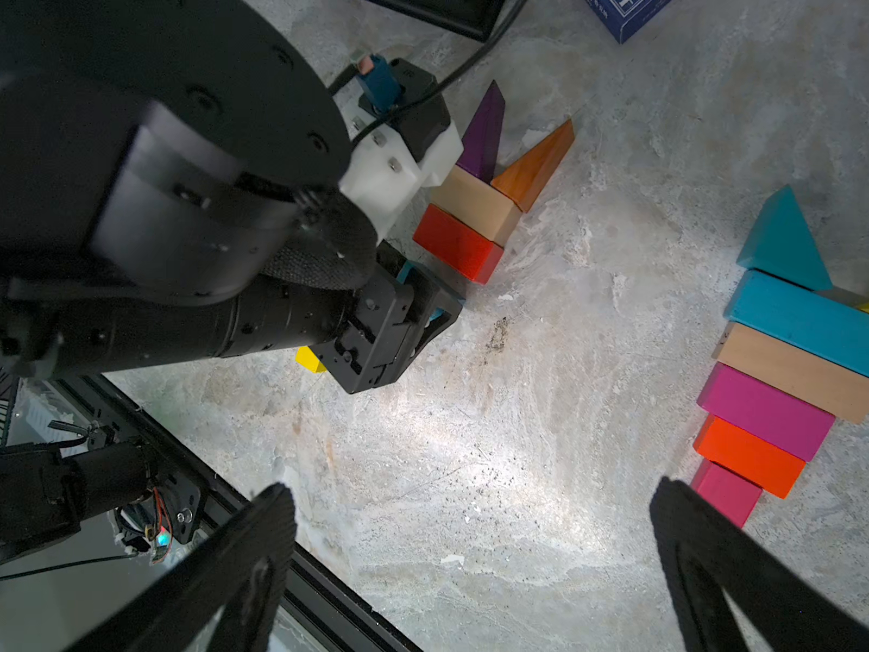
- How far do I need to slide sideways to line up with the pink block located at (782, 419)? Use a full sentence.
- The side-to-side move that centers the gripper on the pink block located at (782, 419) is 180 millimeters right.
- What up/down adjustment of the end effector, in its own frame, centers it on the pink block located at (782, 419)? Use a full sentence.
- For the arm to point straight at the pink block located at (782, 419), its up/down shift in gripper coordinates is 54 millimeters down.
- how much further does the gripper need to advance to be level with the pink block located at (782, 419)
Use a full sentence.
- The forward distance from the fingertips along the gripper's axis to the pink block located at (782, 419) is 105 millimeters.
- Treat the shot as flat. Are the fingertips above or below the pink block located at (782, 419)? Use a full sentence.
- In the shot, the fingertips are below the pink block located at (782, 419).
